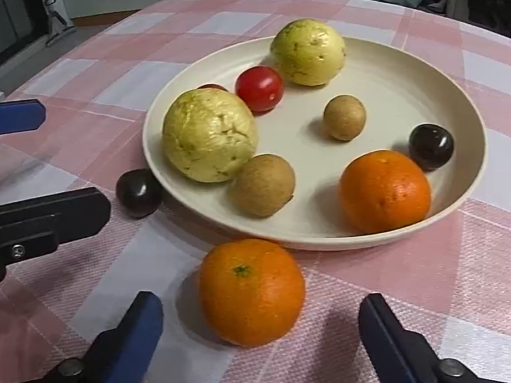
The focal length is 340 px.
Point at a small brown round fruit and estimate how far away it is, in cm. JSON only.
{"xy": [263, 185], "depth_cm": 14.2}
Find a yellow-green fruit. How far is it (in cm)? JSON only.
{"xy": [210, 135], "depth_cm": 14.4}
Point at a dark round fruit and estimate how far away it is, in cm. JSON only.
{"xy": [432, 145], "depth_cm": 15.4}
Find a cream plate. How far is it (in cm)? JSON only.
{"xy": [402, 90], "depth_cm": 20.9}
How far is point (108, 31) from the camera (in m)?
0.40
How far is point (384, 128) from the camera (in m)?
0.19
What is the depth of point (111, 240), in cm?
16.1
